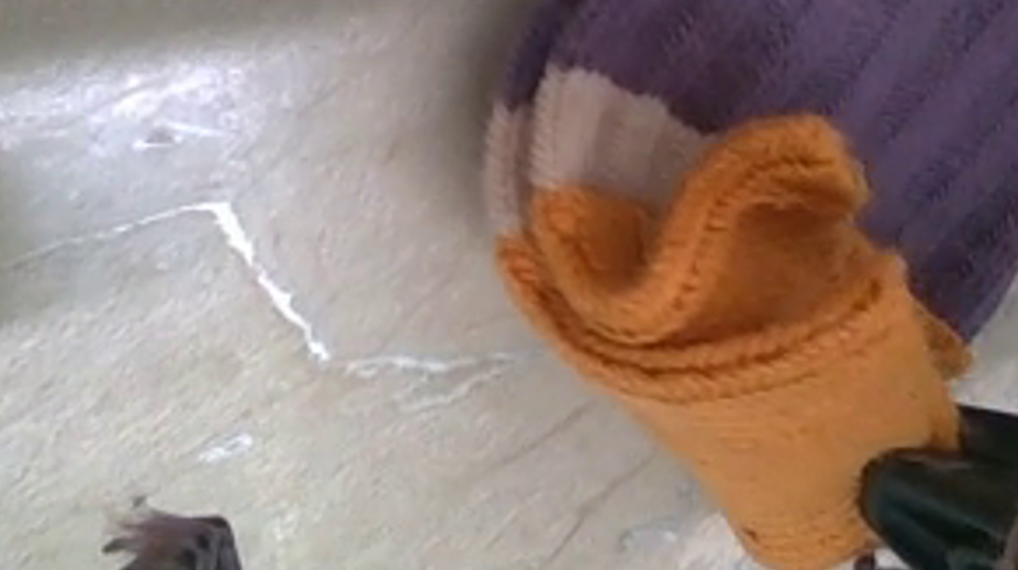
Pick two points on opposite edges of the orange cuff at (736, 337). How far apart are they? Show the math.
Physical size: about 2.8 cm
Edge pixels: (648, 422), (856, 225)
Size in pixels = sqrt((856 - 648)^2 + (422 - 225)^2) = 286 px
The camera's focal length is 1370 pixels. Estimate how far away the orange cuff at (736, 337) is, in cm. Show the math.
Distance from the camera = focal length * physical size / size in pixels = 1370 * 2.8 / 286 = 13.4 cm
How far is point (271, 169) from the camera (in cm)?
12.2
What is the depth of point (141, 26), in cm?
10.9
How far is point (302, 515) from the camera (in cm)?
13.9
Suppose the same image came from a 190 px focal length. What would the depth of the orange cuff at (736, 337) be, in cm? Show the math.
Distance from the camera = focal length * physical size / size in pixels = 190 * 2.8 / 286 = 1.9 cm
